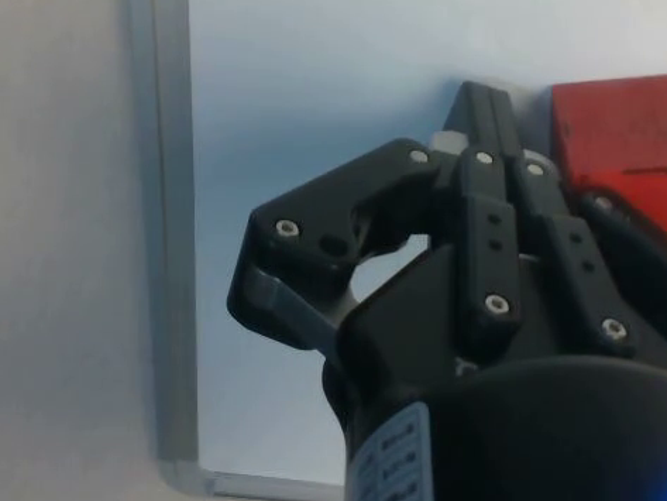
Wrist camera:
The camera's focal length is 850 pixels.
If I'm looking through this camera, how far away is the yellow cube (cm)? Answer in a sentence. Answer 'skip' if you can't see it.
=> skip
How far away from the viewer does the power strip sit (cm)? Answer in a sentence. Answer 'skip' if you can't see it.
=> skip
At what distance from the camera does the surface at [265, 54] appear (cm)? Tell me briefly.
=> Somewhere near 26.8cm.
Give the pixel coordinates of a cube. Answer 'skip' if you can't see it.
=> [659, 168]
